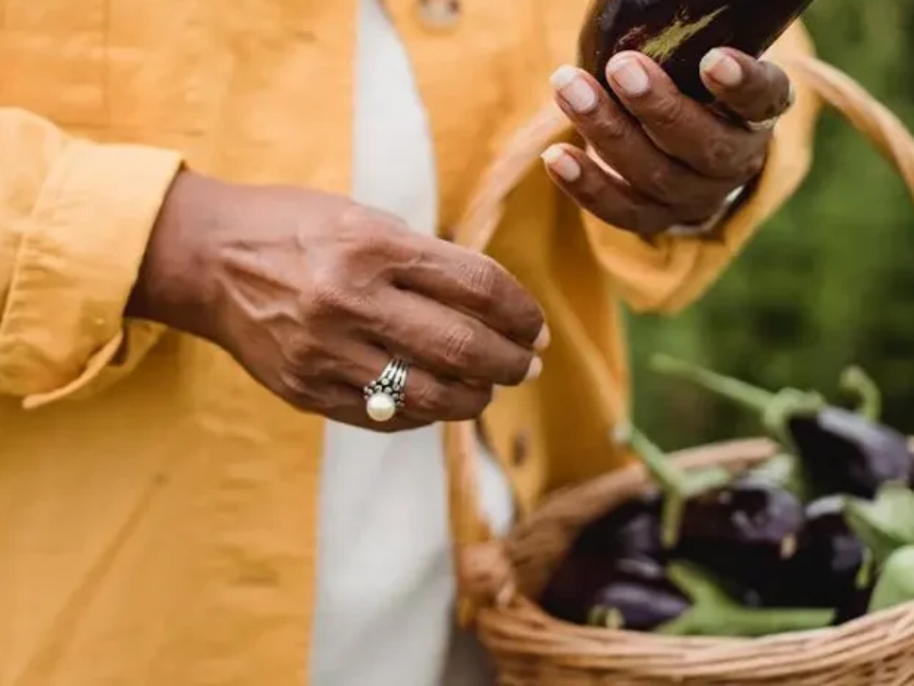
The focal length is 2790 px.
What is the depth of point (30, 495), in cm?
135.1
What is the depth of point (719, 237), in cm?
146.8
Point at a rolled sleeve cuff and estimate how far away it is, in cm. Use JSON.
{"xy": [80, 273], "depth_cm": 126.5}
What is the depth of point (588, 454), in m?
1.590
